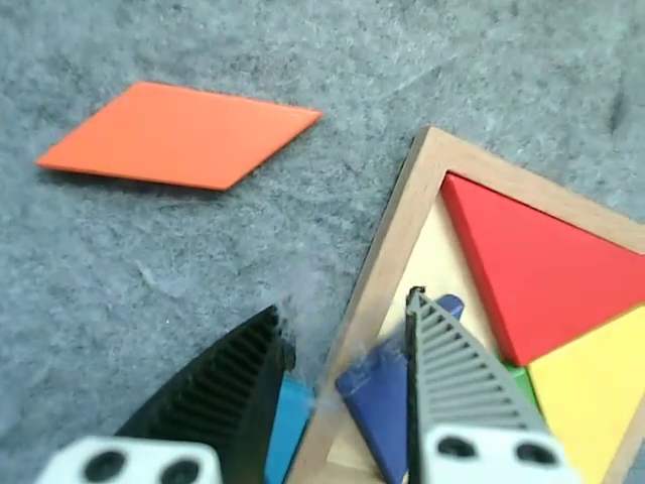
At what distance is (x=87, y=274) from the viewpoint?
0.129 metres

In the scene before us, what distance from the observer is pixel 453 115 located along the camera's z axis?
0.470ft

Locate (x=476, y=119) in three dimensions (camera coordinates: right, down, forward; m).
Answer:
(0.049, -0.038, 0.145)

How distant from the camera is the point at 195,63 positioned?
12.8cm

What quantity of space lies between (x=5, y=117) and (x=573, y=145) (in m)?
0.171

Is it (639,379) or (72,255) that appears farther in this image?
(639,379)

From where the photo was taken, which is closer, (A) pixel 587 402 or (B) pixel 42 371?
(B) pixel 42 371

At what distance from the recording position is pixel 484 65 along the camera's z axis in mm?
143

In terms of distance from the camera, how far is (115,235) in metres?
0.130

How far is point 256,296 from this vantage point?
0.456ft

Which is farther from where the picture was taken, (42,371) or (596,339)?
(596,339)

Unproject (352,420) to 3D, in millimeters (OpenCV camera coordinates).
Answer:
(9, 58, 147)

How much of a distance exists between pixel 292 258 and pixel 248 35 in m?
0.065

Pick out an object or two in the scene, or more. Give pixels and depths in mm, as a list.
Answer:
- square wooden tray [388, 262]: 137 mm
- yellow triangle [595, 383]: 154 mm
- orange parallelogram [182, 136]: 121 mm
- red triangle [534, 262]: 144 mm
- dark blue triangle [383, 404]: 138 mm

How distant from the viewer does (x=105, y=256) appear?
0.426 feet

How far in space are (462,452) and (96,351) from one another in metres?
0.105

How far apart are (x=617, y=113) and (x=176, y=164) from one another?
0.471 feet

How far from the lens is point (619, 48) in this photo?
0.151m
